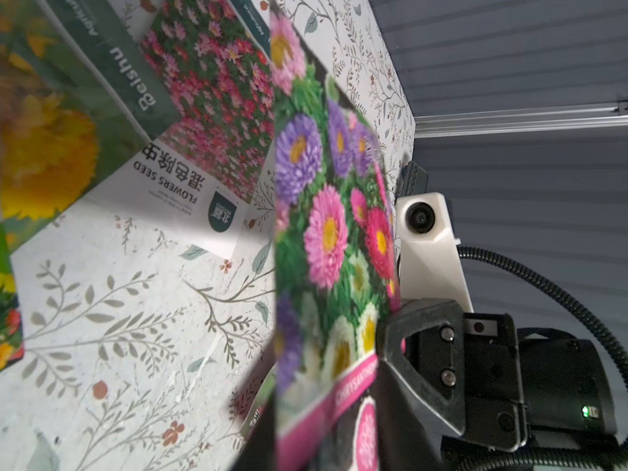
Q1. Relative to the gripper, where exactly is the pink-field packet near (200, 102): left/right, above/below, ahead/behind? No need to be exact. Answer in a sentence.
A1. I can touch the pink-field packet near (200, 102) with my fingertips by moving 8 centimeters left, 6 centimeters up and 14 centimeters forward.

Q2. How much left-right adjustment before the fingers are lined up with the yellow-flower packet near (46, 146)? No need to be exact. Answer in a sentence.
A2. The side-to-side move that centers the gripper on the yellow-flower packet near (46, 146) is 12 centimeters left.

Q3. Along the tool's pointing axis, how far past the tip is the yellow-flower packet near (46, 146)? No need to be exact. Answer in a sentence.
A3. In the pointing direction, the distance still to close between the jaws and the yellow-flower packet near (46, 146) is 6 centimeters.

